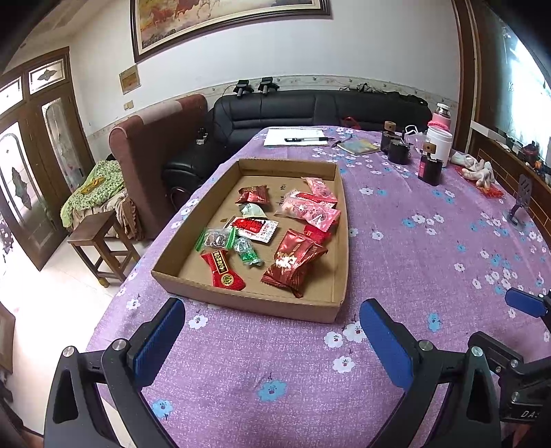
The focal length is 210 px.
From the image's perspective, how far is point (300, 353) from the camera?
0.567 ft

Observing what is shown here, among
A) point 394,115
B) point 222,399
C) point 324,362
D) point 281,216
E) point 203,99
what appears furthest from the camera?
point 203,99

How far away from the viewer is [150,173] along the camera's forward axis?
45.61 inches

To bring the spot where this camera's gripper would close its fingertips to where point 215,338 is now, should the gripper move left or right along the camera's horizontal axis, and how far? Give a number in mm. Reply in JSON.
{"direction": "left", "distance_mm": 56}

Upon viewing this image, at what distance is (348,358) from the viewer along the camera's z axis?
0.163 m

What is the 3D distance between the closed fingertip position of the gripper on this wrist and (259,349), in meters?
0.085

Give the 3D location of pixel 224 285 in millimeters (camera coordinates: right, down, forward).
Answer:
(-53, 52, 224)

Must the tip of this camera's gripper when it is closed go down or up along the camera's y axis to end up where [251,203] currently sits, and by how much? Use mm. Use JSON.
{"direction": "up", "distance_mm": 88}

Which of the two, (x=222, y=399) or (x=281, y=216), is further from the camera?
(x=281, y=216)

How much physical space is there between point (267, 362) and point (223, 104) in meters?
1.756

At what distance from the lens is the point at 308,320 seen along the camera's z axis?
19.4 centimetres

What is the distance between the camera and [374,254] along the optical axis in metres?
0.254

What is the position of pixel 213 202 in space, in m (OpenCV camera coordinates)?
(-0.099, -0.058, 0.342)

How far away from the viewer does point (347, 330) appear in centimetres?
18.4

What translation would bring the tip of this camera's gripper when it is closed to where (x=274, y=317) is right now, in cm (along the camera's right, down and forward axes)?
(0.3, 4.6, 7.3)

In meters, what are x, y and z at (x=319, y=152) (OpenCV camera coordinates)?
(0.127, -0.228, 0.524)

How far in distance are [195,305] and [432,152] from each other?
21.09 inches

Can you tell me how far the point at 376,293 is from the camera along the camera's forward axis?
0.211 metres

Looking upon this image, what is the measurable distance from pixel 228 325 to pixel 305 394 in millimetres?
102

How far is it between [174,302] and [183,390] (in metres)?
0.120

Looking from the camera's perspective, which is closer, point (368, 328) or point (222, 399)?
point (368, 328)

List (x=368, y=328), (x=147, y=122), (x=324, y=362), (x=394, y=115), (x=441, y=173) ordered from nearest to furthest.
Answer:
(x=368, y=328) < (x=324, y=362) < (x=441, y=173) < (x=147, y=122) < (x=394, y=115)

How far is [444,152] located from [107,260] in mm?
1589

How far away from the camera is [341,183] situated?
0.320m

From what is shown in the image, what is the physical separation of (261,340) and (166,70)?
2363 mm

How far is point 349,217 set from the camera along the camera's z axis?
0.314m

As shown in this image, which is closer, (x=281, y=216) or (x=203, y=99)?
(x=281, y=216)
